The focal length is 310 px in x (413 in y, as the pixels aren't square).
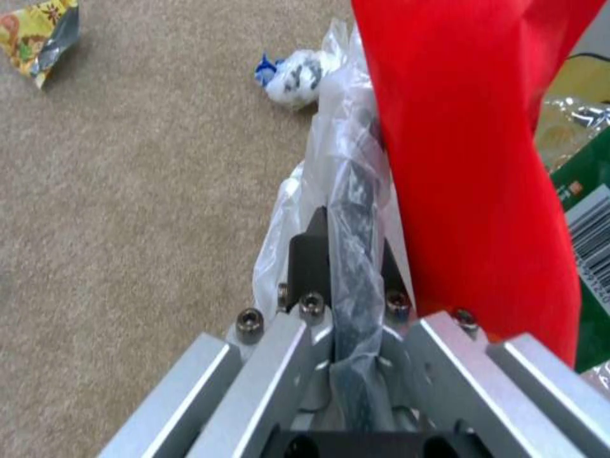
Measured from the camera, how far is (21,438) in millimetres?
287

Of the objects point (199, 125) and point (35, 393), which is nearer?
point (35, 393)

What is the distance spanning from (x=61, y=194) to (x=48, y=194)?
13mm

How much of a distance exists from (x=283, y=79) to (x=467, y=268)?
323mm

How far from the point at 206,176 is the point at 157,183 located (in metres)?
0.058

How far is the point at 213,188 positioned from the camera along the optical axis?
0.386 m

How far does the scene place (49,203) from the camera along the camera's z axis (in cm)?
35.1

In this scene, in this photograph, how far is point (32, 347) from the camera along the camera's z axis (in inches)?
12.15

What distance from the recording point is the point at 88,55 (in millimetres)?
417

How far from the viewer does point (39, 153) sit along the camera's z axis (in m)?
0.366

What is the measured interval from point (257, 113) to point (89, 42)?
244 millimetres

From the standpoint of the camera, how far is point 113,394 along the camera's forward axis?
1.007 ft

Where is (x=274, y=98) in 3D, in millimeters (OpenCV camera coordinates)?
(-38, -130, 404)

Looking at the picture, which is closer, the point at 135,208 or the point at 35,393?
the point at 35,393

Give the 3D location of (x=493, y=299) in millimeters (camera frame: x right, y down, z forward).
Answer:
(71, 19, 114)

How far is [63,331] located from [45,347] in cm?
1.8

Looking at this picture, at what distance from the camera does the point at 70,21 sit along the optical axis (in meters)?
0.391

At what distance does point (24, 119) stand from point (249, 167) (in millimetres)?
276

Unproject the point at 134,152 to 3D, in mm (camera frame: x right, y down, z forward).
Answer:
(-211, -74, 385)

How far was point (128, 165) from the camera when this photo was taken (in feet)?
1.243

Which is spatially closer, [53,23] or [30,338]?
[30,338]
